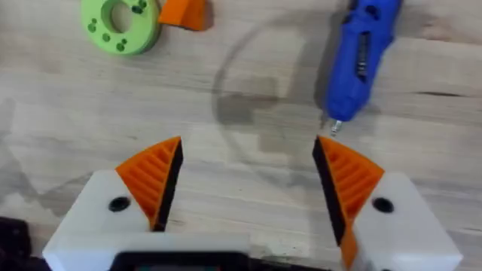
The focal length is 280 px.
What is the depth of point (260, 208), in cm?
39.1
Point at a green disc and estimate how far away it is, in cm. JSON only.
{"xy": [129, 42], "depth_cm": 32.0}
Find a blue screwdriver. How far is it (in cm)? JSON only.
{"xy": [369, 22], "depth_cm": 27.4}
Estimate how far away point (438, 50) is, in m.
0.31
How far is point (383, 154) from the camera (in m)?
0.35
